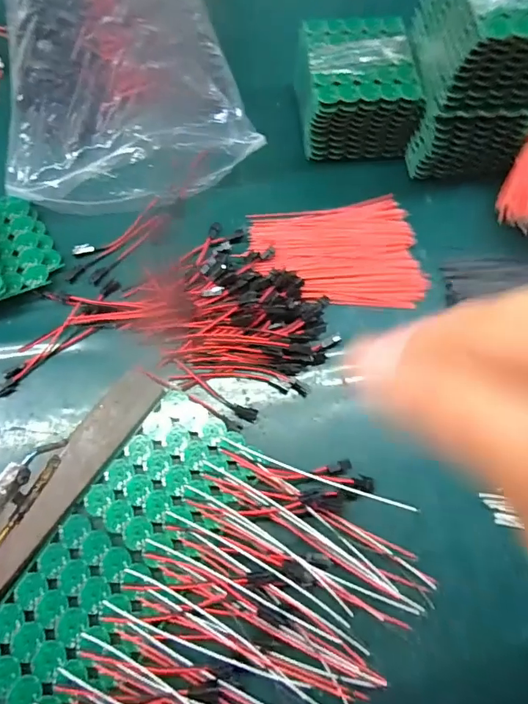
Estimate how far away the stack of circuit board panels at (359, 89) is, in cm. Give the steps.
Opposite edges: (359, 17), (359, 161)
True span ≈ 14.4 cm
Apparent span = 161 - 17 = 144 px
Focal length ≈ 460 px
Depth = focal length × true span / apparent span = 460 × 14.4 / 144 = 46.0 cm
